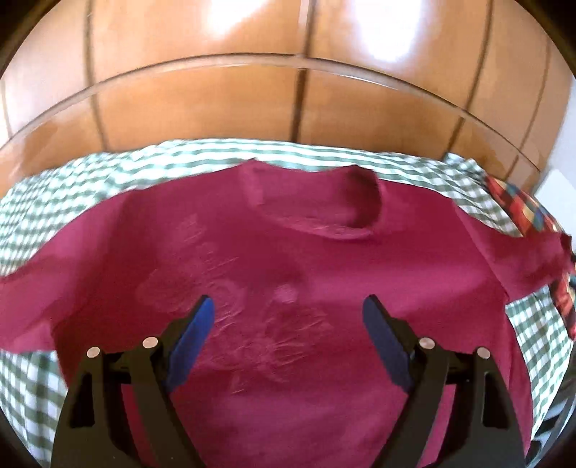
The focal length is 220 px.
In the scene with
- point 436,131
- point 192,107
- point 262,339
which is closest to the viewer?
point 262,339

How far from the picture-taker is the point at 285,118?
35.5 centimetres

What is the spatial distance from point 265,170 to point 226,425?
23.6 centimetres

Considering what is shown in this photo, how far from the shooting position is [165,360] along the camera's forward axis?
0.062 meters

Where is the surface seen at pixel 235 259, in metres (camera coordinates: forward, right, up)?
(0.165, -0.038, -0.013)

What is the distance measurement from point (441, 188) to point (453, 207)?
8.1cm

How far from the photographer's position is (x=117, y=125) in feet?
0.951

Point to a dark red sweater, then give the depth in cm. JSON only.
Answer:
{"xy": [324, 273], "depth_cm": 16.4}

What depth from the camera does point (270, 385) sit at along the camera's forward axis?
0.373ft

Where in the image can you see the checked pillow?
[518, 205]

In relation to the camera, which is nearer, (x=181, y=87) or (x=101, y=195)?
(x=101, y=195)

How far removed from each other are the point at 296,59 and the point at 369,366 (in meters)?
0.407

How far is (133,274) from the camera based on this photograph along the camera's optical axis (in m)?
0.145

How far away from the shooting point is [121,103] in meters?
0.261

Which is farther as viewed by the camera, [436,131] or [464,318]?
[436,131]

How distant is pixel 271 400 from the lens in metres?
0.108

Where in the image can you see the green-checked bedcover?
(54,201)

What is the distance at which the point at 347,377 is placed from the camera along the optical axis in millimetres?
120

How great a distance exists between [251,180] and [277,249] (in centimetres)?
8.8

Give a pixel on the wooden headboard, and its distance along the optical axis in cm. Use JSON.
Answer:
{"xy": [288, 94], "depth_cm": 31.9}

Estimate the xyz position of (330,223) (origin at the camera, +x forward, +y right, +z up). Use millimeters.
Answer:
(197, 39, 17)
